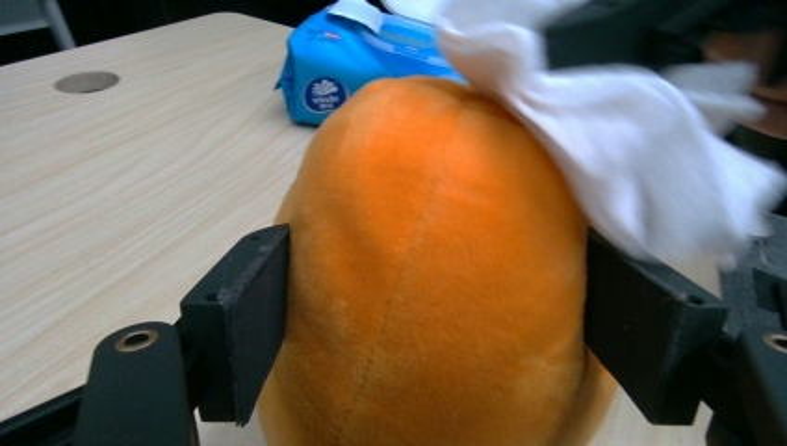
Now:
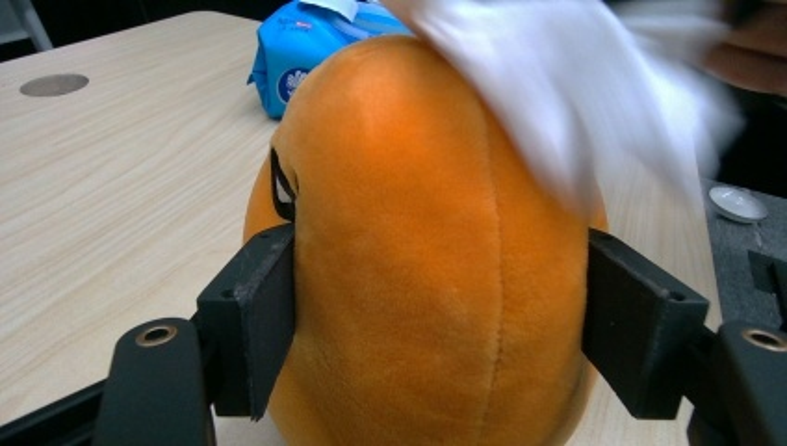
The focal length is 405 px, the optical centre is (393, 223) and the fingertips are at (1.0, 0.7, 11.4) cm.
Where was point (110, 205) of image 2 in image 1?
[143, 203]
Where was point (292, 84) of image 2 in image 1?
[318, 92]
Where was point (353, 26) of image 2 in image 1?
[379, 39]
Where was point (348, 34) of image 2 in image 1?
[375, 47]
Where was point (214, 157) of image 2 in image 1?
[242, 158]
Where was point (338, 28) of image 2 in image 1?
[365, 40]
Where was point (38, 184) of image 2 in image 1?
[75, 180]
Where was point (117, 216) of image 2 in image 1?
[150, 214]
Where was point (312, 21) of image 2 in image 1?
[340, 32]
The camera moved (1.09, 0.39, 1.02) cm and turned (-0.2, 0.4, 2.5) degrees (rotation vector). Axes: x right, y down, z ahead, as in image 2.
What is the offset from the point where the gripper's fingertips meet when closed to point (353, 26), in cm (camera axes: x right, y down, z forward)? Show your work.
Match in image 1: (379, 39)
Lens distortion: small
Corrected for the turn = (379, 39) rotated by (0.2, -0.4, -2.5) degrees = (368, 38)
Parallax in x = 368 - 353 = 15 px
Pixels from centre = 368 - 393 = -25 px
Depth = (focal length * move right - pixels from centre * move ahead) / parallax = (405 * 1.09 - (-25) * 1.02) / 15 = (441.45 - (-25.5)) / 15 = 466.95 / 15 = 31.1 cm
Right of the camera = (x - centre x) * depth / focal length = (353 - 393) * 31.1 / 405 = -3.1 cm
Down from the camera = (y - centre y) * depth / focal length = (26 - 223) * 31.1 / 405 = -15.1 cm
From the fingertips = (right, down, depth) - fingertips = (-3.1, -15.1, 31.1) - (1.0, 0.7, 11.4) = (-4.1, -15.8, 19.7) cm
Is that point where the fingertips would close? no
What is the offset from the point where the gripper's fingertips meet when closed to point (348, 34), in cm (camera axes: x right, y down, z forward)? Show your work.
Match in image 1: (375, 47)
Lens distortion: small
Corrected for the turn = (375, 47) rotated by (0.2, -0.4, -2.5) degrees = (364, 46)
Parallax in x = 364 - 348 = 16 px
Pixels from centre = 364 - 393 = -29 px
Depth = (focal length * move right - pixels from centre * move ahead) / parallax = (405 * 1.09 - (-29) * 1.02) / 16 = (441.45 - (-29.58)) / 16 = 471.03 / 16 = 29.4 cm
Right of the camera = (x - centre x) * depth / focal length = (348 - 393) * 29.4 / 405 = -3.3 cm
Down from the camera = (y - centre y) * depth / focal length = (34 - 223) * 29.4 / 405 = -13.7 cm
From the fingertips = (right, down, depth) - fingertips = (-3.3, -13.7, 29.4) - (1.0, 0.7, 11.4) = (-4.3, -14.4, 18.0) cm
Is that point where the fingertips would close? no
